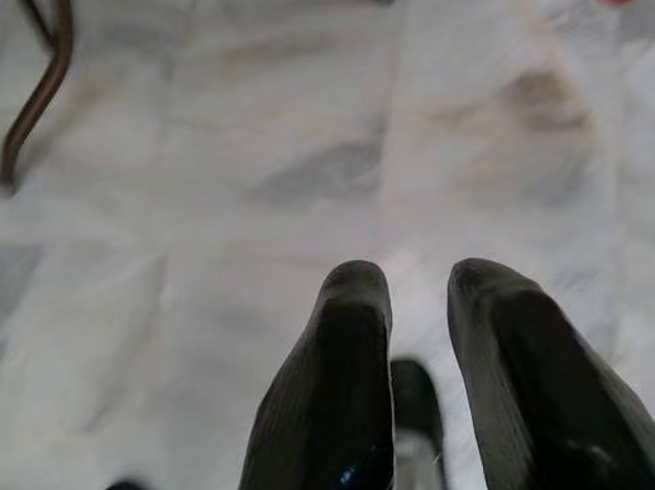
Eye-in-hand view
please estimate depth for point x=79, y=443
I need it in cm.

66.5 cm

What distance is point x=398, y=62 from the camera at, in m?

0.772 m

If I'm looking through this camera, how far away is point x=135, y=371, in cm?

68.2 cm

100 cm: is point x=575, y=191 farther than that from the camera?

no

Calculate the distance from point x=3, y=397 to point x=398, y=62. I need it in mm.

722 mm

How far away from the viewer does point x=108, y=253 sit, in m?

0.764 m

